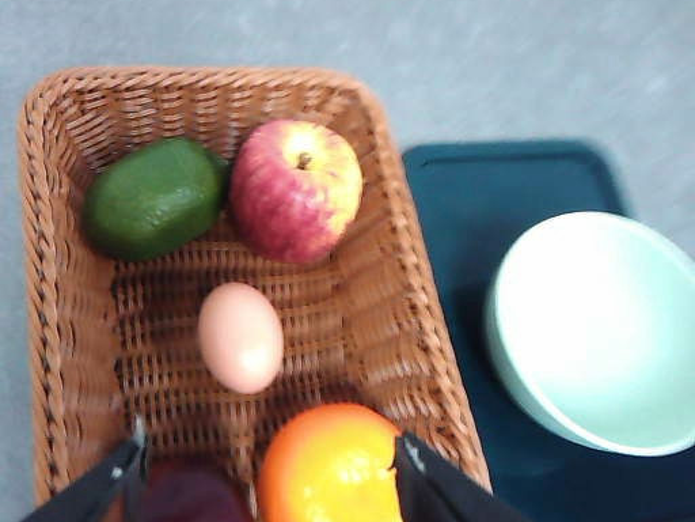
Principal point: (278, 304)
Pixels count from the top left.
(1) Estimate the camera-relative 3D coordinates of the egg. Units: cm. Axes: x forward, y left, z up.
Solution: [30.7, 1.9, -1.7]
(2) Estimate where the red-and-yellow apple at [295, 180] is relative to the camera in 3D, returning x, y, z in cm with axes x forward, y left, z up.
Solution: [30.6, -0.8, 6.2]
